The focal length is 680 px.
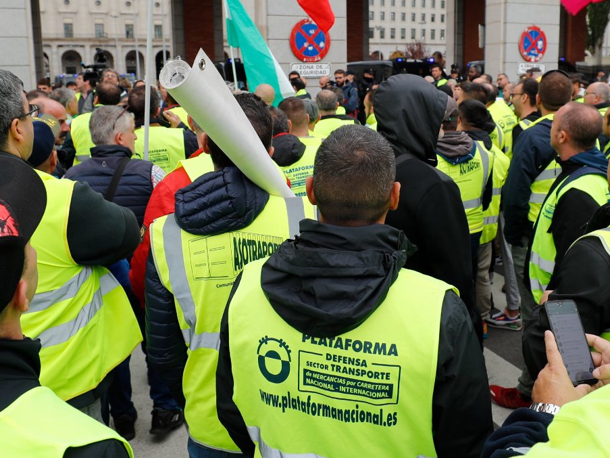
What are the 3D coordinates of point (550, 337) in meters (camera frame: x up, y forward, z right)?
(-0.25, 1.57, 0.58)

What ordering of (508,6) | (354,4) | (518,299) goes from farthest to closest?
1. (354,4)
2. (508,6)
3. (518,299)

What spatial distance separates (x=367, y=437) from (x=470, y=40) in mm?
27118

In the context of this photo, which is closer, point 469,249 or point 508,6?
point 469,249

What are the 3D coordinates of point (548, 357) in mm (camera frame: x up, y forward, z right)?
(-297, 1559, 565)

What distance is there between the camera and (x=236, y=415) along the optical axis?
2.14 metres

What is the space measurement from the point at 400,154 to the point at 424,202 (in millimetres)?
406

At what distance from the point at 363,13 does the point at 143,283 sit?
2247 cm

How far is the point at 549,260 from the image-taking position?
3392mm

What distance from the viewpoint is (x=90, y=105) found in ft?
33.8

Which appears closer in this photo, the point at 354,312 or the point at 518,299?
the point at 354,312

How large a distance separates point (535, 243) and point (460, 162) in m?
1.74

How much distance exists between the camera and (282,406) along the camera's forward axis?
1911mm

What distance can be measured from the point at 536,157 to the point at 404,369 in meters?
4.05

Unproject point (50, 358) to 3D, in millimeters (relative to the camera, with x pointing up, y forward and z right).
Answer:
(-517, 2783, -1019)

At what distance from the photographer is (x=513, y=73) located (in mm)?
14398

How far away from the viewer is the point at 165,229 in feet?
8.69

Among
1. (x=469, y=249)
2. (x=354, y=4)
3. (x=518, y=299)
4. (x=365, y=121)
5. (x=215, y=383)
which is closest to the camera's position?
(x=215, y=383)

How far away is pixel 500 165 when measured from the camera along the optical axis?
20.3ft

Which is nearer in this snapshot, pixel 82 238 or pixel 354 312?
pixel 354 312

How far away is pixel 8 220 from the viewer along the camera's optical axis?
1532 millimetres

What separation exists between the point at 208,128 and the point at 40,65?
16.3 meters

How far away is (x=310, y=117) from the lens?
22.8 ft
